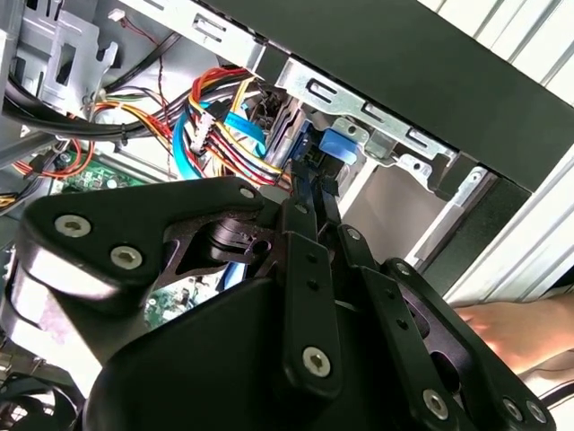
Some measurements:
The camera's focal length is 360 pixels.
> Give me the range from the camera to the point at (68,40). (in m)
Roughly 0.231 meters.
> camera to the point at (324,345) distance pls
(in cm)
Roughly 6.9 centimeters.
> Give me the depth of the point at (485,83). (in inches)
Roughly 5.5 inches.
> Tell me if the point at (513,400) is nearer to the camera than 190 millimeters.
Yes.
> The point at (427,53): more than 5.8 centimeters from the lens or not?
Yes.
